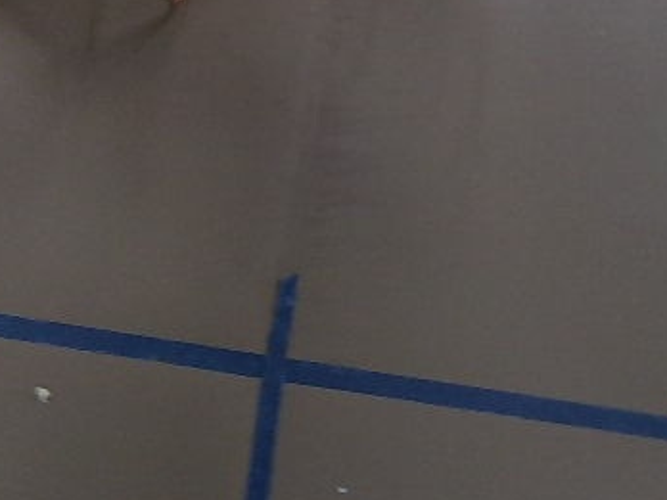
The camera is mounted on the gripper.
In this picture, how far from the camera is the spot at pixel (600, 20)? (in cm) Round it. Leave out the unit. 41
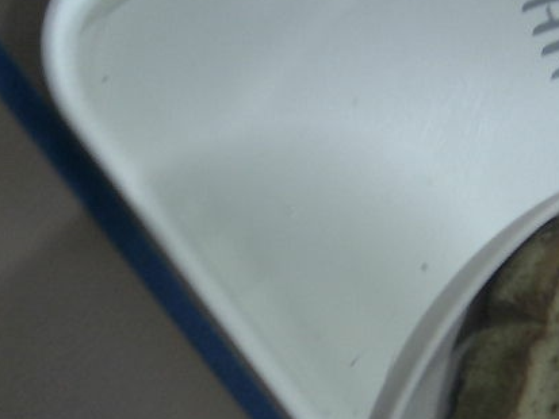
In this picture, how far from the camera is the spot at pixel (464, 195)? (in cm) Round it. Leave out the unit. 26
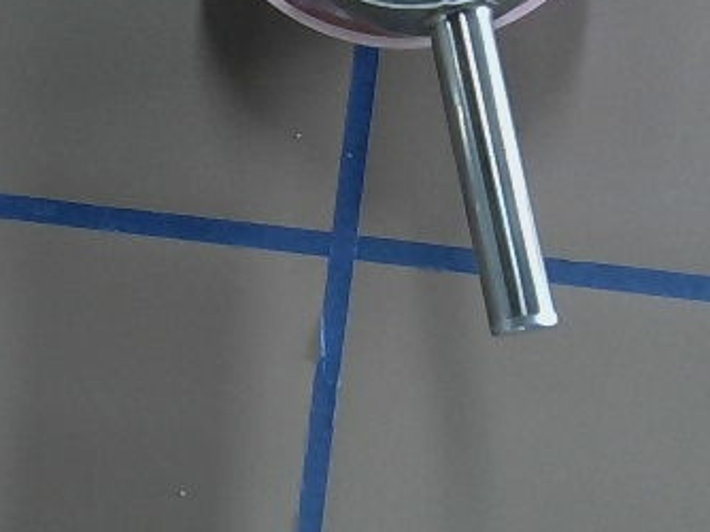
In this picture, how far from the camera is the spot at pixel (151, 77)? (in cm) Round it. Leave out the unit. 39
